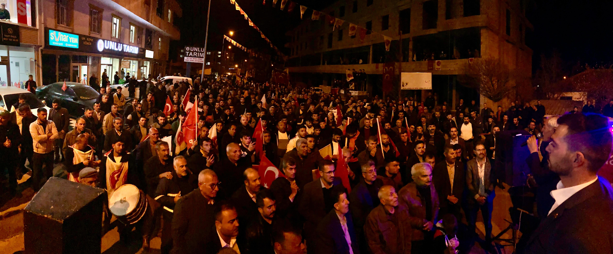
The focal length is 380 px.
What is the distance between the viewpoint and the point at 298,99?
57.1 ft

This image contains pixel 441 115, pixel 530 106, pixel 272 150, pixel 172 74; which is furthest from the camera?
pixel 172 74

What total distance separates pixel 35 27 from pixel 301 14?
42.4ft

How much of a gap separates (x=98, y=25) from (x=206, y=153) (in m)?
23.8

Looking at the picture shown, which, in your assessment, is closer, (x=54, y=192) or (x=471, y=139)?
(x=54, y=192)

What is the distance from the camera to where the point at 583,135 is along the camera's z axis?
2186mm

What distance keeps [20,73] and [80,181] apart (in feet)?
57.8

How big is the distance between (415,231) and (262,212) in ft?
6.00

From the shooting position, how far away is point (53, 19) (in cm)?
1936

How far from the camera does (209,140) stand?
575 cm

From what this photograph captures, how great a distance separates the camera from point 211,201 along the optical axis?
3908 millimetres

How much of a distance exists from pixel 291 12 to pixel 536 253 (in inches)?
567

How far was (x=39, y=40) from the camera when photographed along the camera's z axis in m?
18.3

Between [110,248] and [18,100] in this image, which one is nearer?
[110,248]

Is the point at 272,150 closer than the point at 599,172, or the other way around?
the point at 599,172

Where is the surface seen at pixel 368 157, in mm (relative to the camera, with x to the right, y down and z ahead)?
(1073, 524, 6598)

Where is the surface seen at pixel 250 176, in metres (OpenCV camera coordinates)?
(-0.62, 0.55, 4.26)

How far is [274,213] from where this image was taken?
3.93m

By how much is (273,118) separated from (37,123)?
213 inches

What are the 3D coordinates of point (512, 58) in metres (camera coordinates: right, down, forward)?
(17.12, -5.70, 31.91)

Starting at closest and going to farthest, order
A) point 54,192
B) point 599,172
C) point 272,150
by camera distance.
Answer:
point 54,192 < point 599,172 < point 272,150

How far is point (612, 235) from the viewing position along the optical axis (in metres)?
1.91

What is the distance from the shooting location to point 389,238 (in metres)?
3.93
